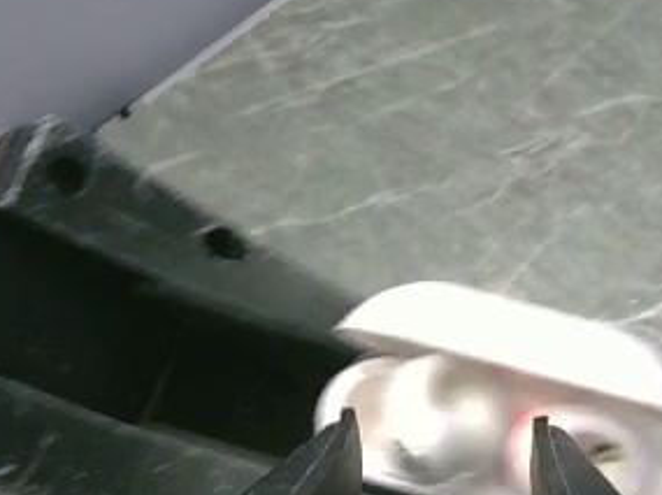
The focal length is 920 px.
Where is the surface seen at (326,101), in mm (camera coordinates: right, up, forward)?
(-1, 100, 653)

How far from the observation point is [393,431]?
0.17 m

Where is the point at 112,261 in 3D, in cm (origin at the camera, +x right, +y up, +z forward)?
(-4.2, -0.3, 19.0)

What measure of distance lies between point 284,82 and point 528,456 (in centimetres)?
53.5

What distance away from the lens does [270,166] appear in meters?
0.64

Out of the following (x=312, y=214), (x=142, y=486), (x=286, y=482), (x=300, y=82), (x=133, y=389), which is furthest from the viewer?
(x=300, y=82)

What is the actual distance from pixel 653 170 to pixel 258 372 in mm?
407

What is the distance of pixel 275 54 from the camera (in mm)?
685

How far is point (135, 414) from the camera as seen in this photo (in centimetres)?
20.7

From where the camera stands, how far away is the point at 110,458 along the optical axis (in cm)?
17.8

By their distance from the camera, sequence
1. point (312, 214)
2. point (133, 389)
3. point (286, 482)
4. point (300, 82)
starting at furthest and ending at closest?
point (300, 82)
point (312, 214)
point (133, 389)
point (286, 482)

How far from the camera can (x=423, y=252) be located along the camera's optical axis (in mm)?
578

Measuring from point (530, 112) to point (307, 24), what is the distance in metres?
0.18

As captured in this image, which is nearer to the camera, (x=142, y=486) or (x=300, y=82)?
(x=142, y=486)

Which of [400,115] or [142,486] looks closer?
[142,486]

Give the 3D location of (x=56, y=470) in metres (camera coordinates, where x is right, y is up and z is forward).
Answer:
(-0.050, -0.041, 0.175)

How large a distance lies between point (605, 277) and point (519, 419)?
0.39 metres

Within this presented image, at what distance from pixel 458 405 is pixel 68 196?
86 millimetres

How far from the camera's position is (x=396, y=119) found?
0.63 meters

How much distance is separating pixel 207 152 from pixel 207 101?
43 millimetres

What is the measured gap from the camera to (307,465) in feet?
0.40

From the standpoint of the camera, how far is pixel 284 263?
19.6 cm
